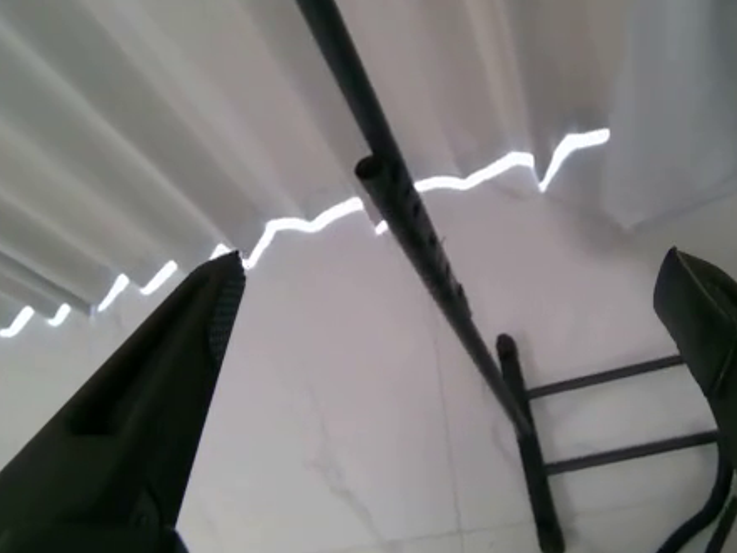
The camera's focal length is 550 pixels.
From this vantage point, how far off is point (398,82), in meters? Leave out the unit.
1.12
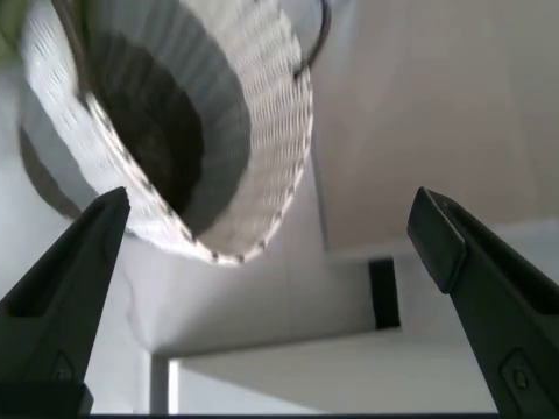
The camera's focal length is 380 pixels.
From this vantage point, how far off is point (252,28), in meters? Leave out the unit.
0.57
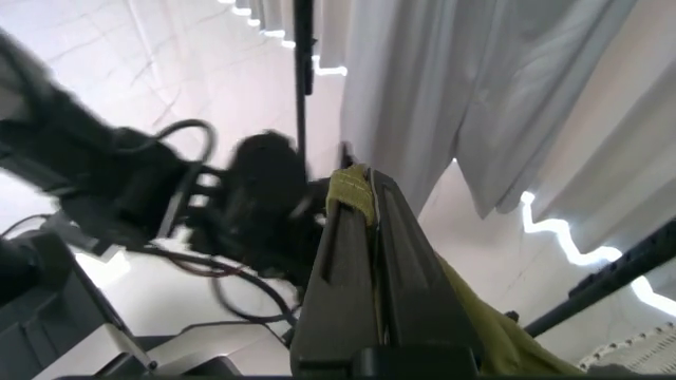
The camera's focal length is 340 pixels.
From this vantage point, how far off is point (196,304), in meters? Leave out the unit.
0.96
